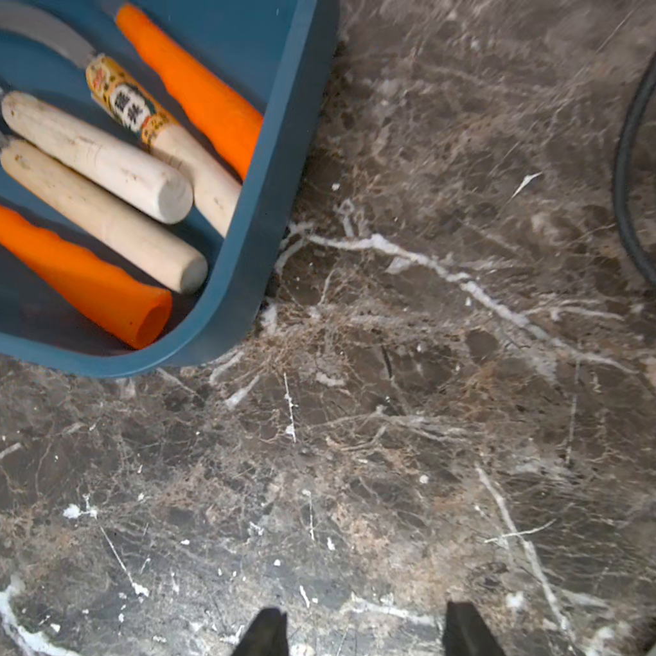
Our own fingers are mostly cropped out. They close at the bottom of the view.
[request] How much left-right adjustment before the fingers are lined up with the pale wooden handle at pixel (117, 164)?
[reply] Left by 0.121 m.
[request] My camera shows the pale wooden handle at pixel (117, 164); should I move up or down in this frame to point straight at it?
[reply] Up.
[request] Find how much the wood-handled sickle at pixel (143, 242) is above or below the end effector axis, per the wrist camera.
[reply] Up by 0.050 m.
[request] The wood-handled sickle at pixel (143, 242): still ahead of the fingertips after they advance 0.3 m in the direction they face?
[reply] Nope.
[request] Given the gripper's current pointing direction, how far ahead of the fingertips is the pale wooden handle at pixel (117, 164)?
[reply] 0.165 m.
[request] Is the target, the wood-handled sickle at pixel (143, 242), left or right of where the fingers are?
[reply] Left.
